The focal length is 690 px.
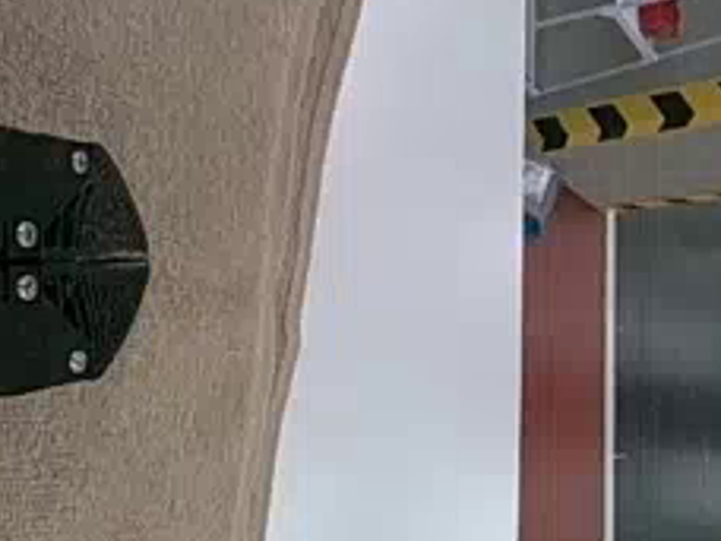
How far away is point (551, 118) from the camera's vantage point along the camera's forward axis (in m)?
2.190

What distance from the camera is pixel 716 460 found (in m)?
4.075

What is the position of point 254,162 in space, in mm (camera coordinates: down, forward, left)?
(-41, 259, 40)

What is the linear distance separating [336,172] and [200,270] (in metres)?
0.098

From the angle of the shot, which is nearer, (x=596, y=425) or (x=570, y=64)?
(x=570, y=64)

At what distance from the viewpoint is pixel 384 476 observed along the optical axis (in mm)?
327

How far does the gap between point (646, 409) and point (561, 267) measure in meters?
1.083

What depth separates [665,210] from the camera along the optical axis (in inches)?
143.41

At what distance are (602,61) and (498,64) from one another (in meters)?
1.857

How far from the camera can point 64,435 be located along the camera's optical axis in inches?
8.06

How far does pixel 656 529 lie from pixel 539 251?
5.454 ft

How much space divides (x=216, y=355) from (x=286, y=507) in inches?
2.99

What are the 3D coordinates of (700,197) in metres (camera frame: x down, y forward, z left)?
(-0.276, 2.555, -1.289)

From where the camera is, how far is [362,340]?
0.322 meters

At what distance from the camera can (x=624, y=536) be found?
9.261ft

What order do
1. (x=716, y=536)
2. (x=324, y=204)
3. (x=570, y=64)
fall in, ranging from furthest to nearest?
(x=716, y=536)
(x=570, y=64)
(x=324, y=204)

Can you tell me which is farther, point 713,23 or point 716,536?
point 716,536

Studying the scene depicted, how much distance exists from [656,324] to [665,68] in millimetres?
1739

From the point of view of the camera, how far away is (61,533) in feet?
0.664

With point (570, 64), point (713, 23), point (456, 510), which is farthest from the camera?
point (570, 64)

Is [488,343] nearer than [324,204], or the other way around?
[324,204]

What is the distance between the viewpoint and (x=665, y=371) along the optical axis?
11.262ft

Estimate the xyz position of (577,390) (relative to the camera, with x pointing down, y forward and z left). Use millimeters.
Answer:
(452, 2569, -816)
